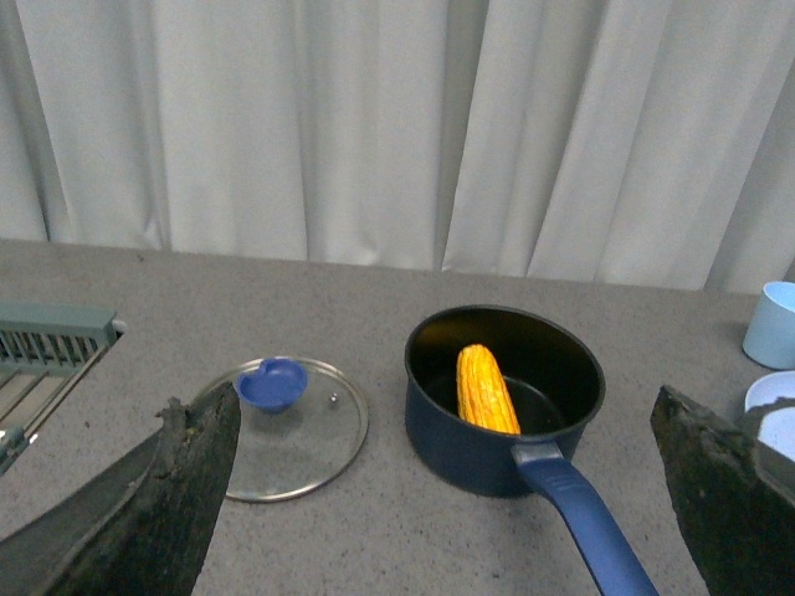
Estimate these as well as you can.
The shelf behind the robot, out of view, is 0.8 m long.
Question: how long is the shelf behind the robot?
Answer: 0.8 m

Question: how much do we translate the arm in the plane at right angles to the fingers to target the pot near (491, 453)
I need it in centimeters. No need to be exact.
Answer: 6 centimeters right, then 21 centimeters down

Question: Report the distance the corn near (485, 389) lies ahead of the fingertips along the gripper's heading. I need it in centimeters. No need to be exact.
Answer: 26 centimeters

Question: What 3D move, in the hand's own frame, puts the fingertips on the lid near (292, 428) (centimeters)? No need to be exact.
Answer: 10 centimeters left, then 26 centimeters down, then 26 centimeters forward

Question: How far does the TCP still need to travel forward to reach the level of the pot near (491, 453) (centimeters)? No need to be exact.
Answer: 19 centimeters

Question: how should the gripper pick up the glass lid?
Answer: Grasp it by the blue knob on top and lift it straight up.

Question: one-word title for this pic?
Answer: Cookware

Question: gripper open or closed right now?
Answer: Open

